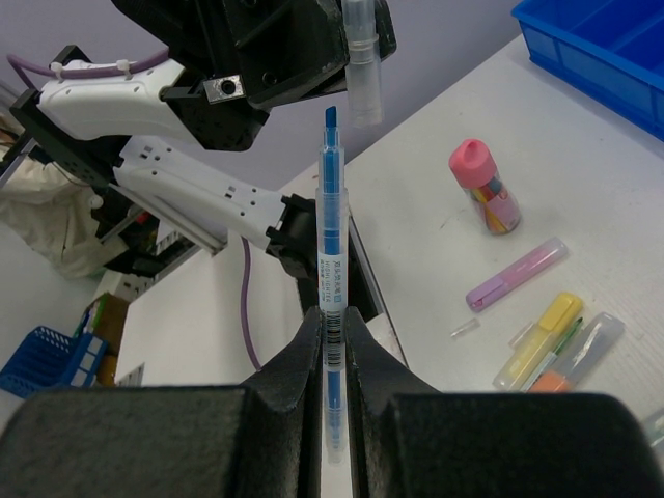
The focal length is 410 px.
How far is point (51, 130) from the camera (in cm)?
40.1
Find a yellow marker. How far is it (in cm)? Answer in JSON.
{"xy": [563, 310], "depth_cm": 38.7}
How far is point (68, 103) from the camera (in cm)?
36.7
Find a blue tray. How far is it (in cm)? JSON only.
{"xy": [563, 36], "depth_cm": 47.8}
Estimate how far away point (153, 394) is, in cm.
3.3
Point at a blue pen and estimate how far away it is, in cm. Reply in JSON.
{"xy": [330, 192], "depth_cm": 12.1}
